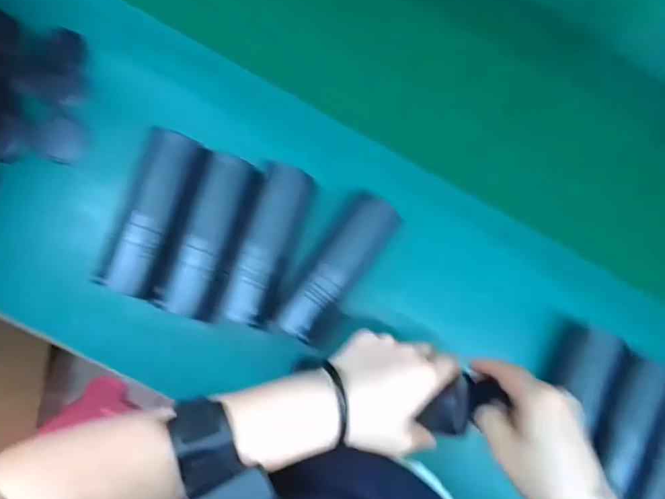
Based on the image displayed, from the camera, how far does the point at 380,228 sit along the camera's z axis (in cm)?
50.0

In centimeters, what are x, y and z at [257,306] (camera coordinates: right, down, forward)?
(-7.3, 5.6, 47.0)

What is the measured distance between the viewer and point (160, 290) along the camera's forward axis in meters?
0.467

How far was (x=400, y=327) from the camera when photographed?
0.590 m

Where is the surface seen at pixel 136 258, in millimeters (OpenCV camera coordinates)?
(-187, 9, 468)

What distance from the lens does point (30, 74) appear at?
19.60 inches

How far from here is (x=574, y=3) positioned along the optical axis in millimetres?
909

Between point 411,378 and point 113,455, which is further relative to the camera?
point 411,378

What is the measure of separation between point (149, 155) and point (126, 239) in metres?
0.085

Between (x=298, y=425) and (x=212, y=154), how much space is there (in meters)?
0.286

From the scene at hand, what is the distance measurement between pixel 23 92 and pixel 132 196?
0.159m

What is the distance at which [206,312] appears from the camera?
1.554 ft

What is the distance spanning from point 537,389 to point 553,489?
6.4cm

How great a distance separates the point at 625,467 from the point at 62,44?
72.4 cm

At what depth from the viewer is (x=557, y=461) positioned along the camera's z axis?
0.313 metres

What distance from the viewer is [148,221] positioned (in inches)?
18.68

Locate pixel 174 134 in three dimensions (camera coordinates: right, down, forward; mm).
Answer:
(-156, -112, 485)

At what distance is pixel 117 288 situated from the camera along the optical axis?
0.462 meters

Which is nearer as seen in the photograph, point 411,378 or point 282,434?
point 282,434

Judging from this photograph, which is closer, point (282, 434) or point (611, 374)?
point (282, 434)

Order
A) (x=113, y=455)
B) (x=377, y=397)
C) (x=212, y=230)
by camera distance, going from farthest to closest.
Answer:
(x=212, y=230), (x=377, y=397), (x=113, y=455)

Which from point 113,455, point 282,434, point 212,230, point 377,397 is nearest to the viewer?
point 113,455

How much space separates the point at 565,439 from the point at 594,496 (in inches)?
1.43
